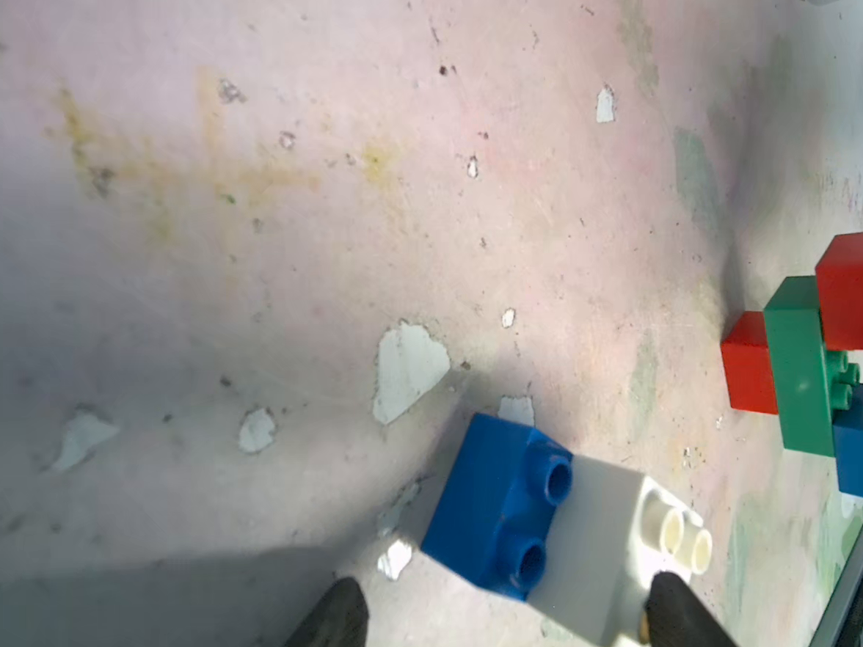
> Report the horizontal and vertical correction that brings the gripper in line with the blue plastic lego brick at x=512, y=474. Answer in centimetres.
right: 0.2 centimeters / up: 1.3 centimeters
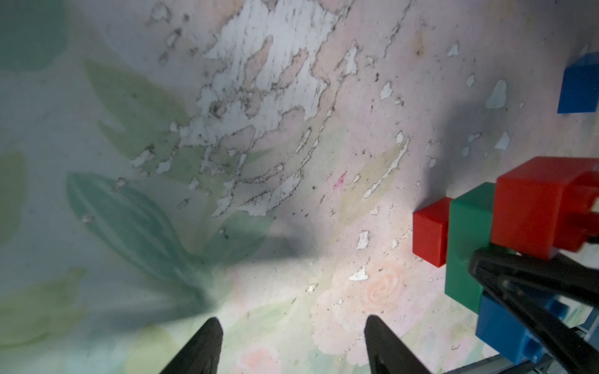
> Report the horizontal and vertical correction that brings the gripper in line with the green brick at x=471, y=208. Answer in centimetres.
right: 9.6 centimeters / up: 3.3 centimeters
